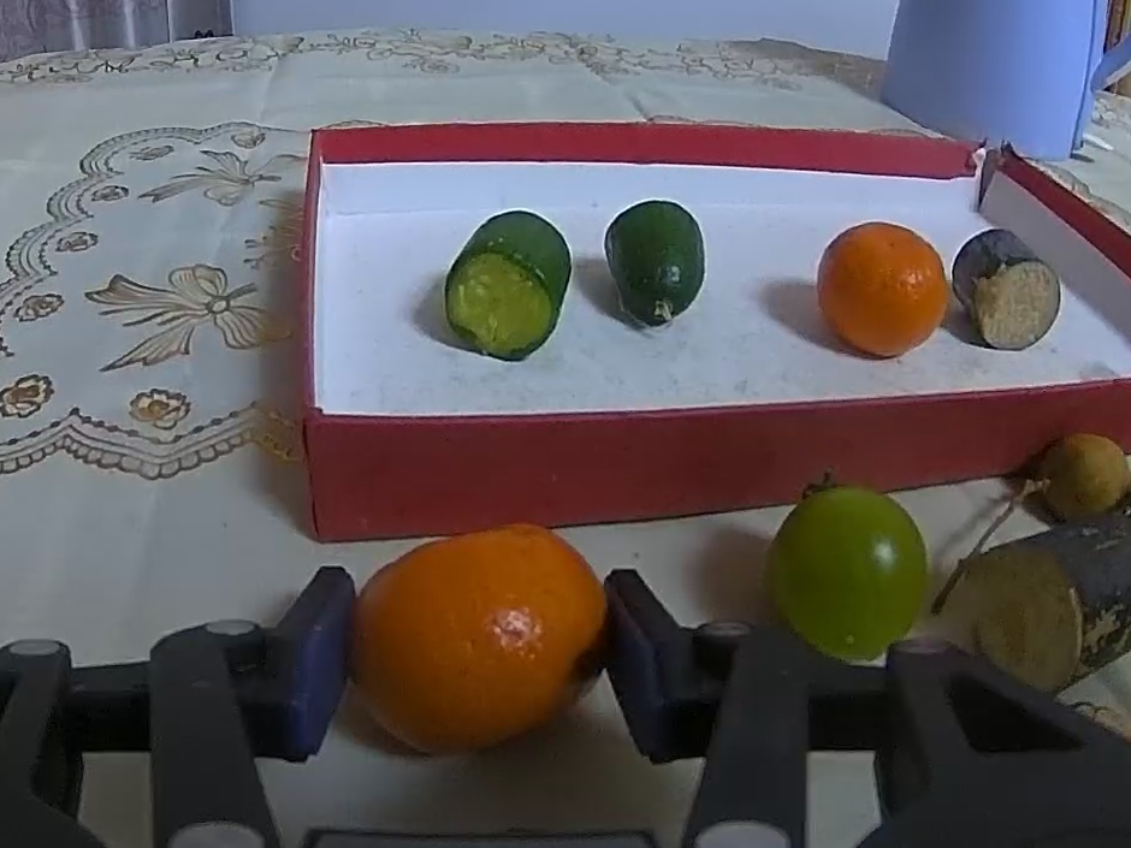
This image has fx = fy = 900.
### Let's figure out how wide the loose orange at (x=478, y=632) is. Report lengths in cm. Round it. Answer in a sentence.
The estimated width of the loose orange at (x=478, y=632) is 4 cm.

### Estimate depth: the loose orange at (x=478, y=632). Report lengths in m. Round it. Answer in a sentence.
The camera sees the loose orange at (x=478, y=632) at a depth of 0.12 m.

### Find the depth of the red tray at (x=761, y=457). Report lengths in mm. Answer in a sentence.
Seen from the camera, the red tray at (x=761, y=457) lies at a depth of 194 mm.

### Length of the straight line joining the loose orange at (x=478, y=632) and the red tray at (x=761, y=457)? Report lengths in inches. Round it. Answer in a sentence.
The 3D distance between the loose orange at (x=478, y=632) and the red tray at (x=761, y=457) comes to 4 in.

